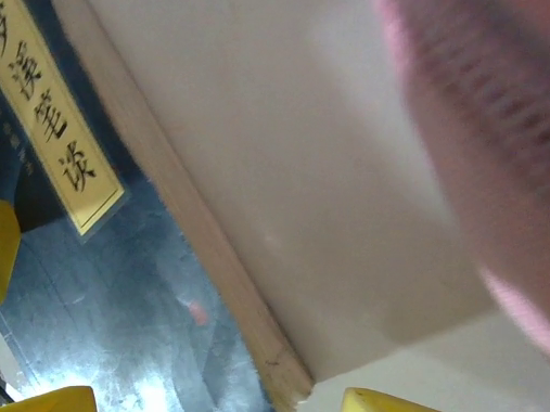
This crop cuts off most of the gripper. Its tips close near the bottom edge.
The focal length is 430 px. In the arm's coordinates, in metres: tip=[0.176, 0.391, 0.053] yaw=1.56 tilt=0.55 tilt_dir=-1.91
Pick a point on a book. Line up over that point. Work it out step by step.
Book: pixel (15, 104)
Spot straight below the gripper: (281, 340)
Offset right in the image: about -0.098 m
Offset up in the image: about 0.066 m
Image right, in the arm's axes = (cos(yaw), sin(yaw)) = (cos(1.56), sin(1.56)) = (0.011, 1.000)
Image up, in the arm's axes = (-sin(yaw), cos(yaw)) = (-1.000, 0.011)
Move = offset right * image right + offset up * image up = -0.098 * (0.011, 1.000) + 0.066 * (-1.000, 0.011) = (-0.067, -0.097) m
New position = tip + move = (0.176, 0.391) + (-0.067, -0.097) = (0.109, 0.294) m
Distance to move = sqrt((-0.067)^2 + (-0.097)^2) = 0.118 m
Already lined up (within 0.02 m)? 0.118 >= 0.02, so no
